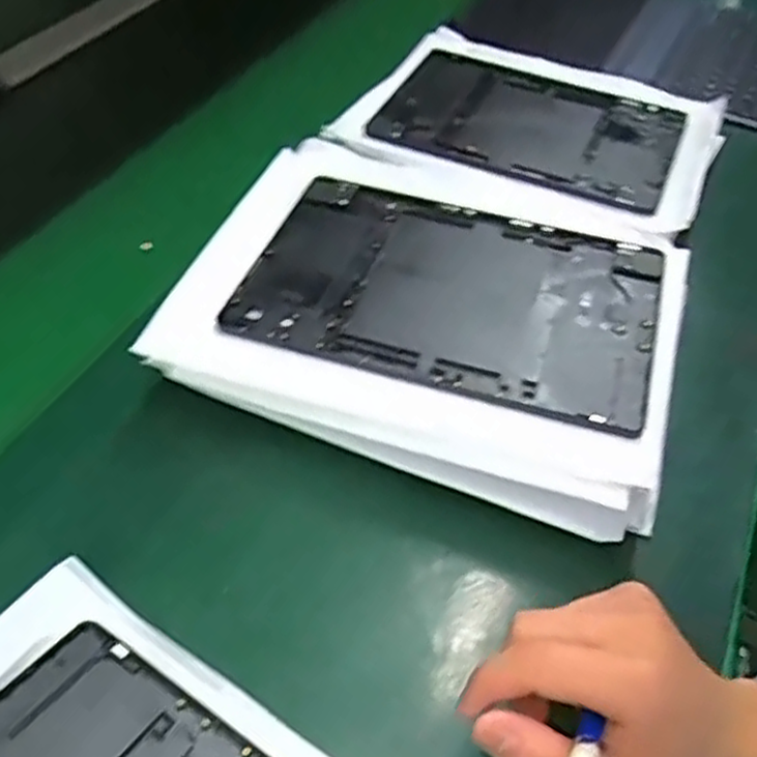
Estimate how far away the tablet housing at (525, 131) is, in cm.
65.6
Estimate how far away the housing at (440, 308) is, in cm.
47.2
